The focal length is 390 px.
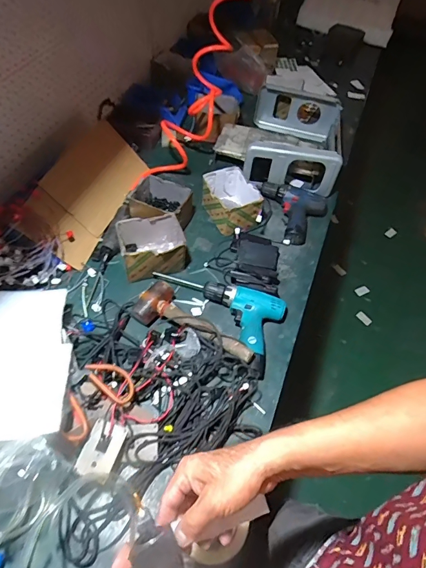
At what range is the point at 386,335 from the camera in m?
1.78

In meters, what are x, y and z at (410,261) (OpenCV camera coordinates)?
(1.036, -0.117, 2.031)

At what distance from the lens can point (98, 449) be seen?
654 mm

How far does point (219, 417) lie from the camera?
72.8cm

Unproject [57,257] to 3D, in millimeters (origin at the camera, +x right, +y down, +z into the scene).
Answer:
(-353, -61, 881)

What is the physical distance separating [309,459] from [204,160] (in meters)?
0.97

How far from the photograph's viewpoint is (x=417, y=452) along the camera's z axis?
1.259 feet

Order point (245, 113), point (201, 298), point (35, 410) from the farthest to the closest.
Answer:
point (245, 113) → point (201, 298) → point (35, 410)

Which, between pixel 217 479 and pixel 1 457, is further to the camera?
pixel 1 457

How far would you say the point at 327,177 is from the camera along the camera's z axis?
108.3cm

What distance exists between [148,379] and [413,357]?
141.4cm

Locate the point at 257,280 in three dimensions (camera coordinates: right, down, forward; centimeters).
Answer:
(10.2, -0.8, 88.3)

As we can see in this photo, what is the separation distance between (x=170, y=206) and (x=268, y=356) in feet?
1.57

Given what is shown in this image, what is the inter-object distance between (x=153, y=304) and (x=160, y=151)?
606 mm

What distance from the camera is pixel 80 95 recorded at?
3.440 ft

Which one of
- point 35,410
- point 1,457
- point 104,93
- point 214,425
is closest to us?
point 1,457

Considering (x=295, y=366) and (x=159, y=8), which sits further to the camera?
(x=295, y=366)

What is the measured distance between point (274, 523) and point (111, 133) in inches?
40.51

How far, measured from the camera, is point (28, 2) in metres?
0.79

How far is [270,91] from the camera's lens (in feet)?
3.98

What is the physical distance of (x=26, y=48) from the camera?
82.4 cm

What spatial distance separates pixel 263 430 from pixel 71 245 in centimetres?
58.9

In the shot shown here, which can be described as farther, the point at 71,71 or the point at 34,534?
the point at 71,71
